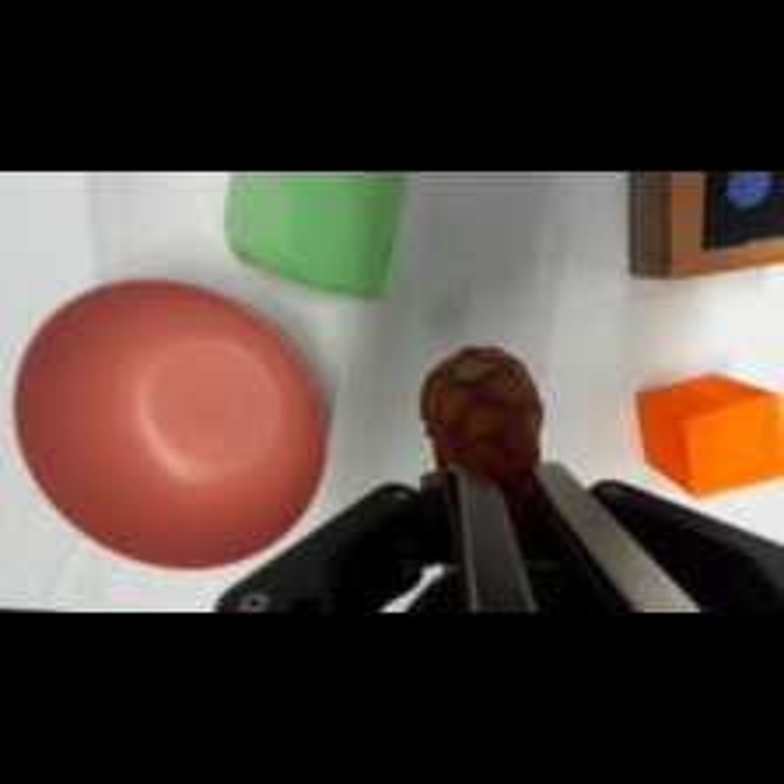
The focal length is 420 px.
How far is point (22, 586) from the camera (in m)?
0.337
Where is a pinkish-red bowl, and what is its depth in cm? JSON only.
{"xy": [166, 421], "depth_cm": 30.0}
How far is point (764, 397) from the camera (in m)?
0.253
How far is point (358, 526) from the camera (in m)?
0.099
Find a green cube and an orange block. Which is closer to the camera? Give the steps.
Green cube: at (316, 229), depth ≈ 23.1 cm
Orange block: at (712, 432), depth ≈ 25.9 cm
Compare the depths: 23.1 < 25.9
Closer: green cube
